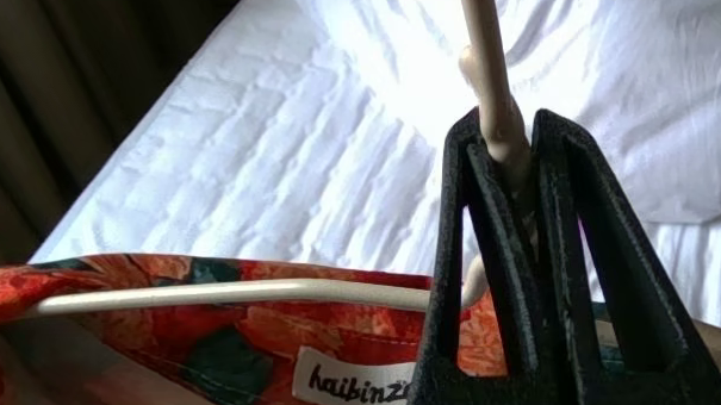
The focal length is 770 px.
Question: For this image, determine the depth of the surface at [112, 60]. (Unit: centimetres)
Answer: I'd say 188.9 centimetres.

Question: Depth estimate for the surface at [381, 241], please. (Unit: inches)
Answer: Looks like 38.6 inches.

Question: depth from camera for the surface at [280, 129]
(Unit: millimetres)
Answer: I'd say 1132 millimetres.

